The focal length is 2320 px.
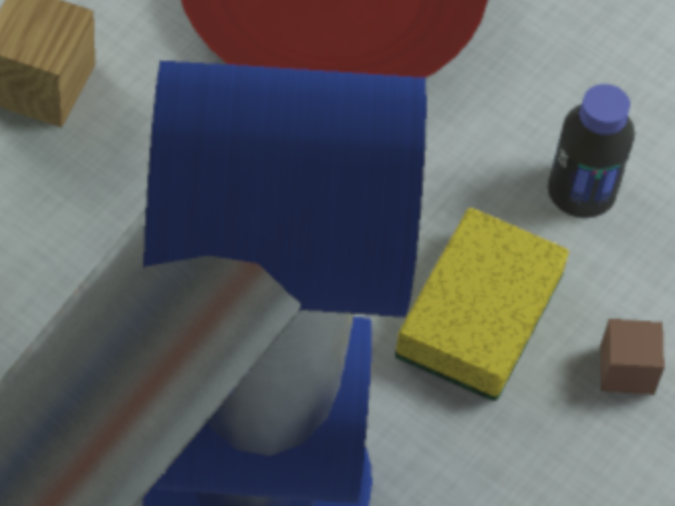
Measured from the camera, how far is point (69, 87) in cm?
154.9

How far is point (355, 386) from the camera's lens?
4.173 feet

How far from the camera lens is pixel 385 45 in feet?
5.295

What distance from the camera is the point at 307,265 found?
983 millimetres

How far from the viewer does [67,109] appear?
1562 mm

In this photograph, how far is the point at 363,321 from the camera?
4.286 feet

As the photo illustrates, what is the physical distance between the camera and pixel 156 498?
1375mm

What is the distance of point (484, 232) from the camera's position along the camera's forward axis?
1503 mm

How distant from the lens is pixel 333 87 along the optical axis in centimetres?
99.5
